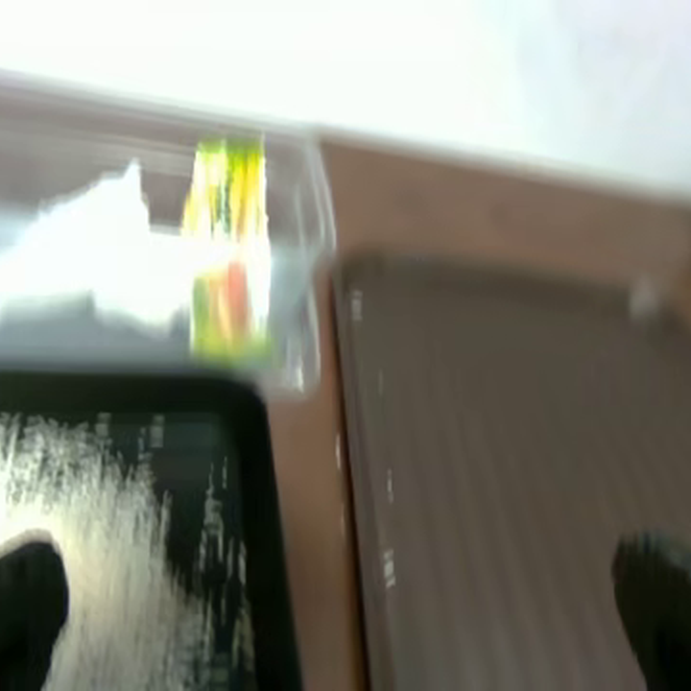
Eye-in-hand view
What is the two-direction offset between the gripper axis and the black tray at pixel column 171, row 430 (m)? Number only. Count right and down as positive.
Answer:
(-0.088, 0.115)
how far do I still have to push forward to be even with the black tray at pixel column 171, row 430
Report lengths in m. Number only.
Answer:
0.209
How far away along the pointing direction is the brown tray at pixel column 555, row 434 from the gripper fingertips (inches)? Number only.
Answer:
10.3
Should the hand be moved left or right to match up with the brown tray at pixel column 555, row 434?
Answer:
right
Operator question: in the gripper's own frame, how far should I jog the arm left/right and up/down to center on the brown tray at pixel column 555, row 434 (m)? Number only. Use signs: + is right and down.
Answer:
(0.140, 0.153)
